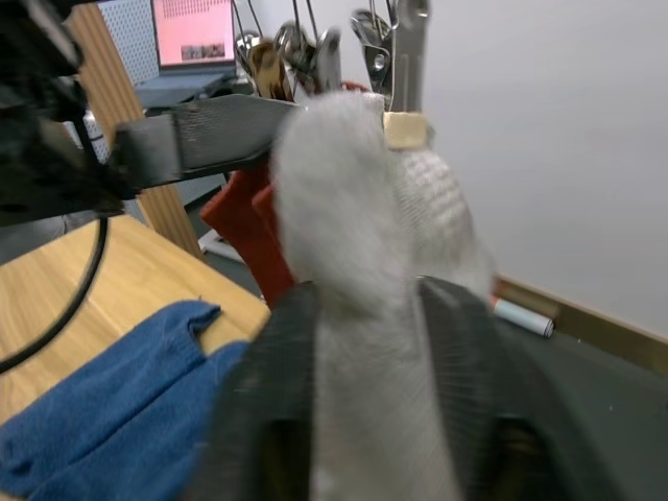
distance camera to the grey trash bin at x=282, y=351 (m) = No grey trash bin visible.
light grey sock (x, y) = x=350, y=209
